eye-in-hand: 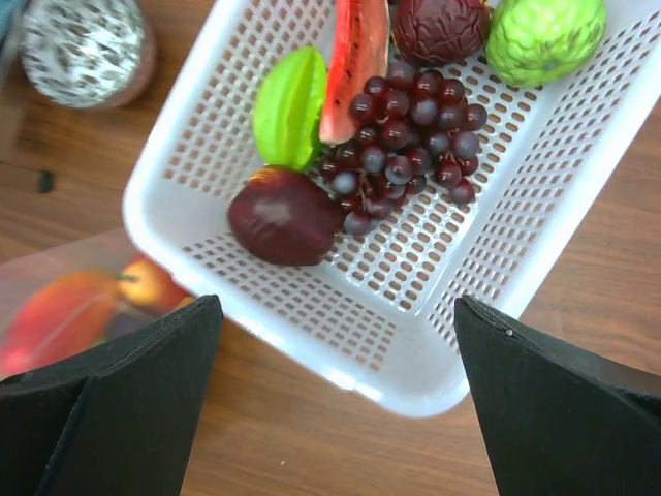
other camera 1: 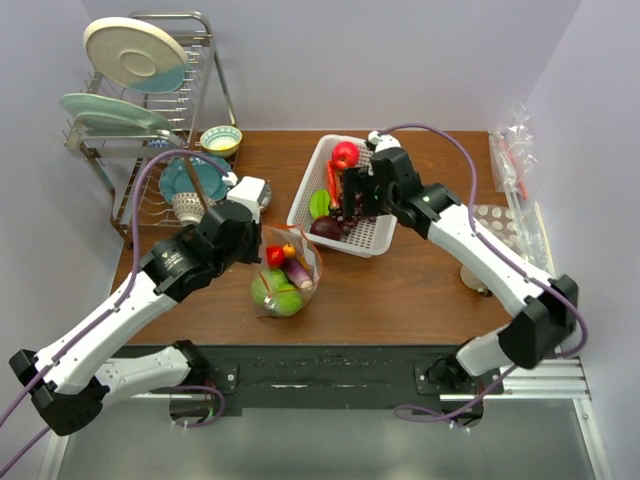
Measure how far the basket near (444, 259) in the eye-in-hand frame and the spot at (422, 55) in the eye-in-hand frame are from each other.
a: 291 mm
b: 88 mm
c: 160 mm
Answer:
c: 160 mm
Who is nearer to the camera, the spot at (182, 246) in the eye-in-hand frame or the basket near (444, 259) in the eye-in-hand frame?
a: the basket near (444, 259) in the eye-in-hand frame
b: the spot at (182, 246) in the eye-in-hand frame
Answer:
b: the spot at (182, 246) in the eye-in-hand frame
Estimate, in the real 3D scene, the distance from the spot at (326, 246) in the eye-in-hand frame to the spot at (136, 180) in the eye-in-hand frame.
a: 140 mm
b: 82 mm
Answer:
a: 140 mm
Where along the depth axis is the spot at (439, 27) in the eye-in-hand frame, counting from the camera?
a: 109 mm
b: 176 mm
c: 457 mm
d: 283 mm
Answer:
d: 283 mm
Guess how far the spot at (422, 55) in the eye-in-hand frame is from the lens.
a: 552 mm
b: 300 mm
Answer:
b: 300 mm
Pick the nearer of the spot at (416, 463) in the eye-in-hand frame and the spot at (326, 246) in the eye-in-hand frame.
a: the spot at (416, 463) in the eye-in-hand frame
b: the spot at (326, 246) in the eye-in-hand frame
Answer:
b: the spot at (326, 246) in the eye-in-hand frame
